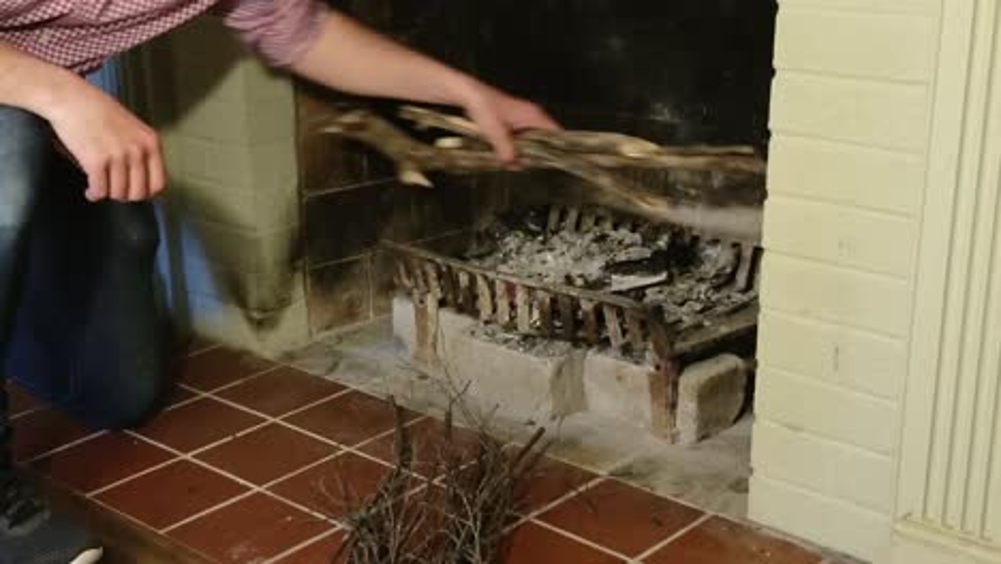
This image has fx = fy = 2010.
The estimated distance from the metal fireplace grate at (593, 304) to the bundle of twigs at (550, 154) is 0.4m.
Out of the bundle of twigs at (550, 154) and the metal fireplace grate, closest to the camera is the bundle of twigs.
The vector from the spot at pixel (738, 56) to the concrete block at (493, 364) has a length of 0.5m.
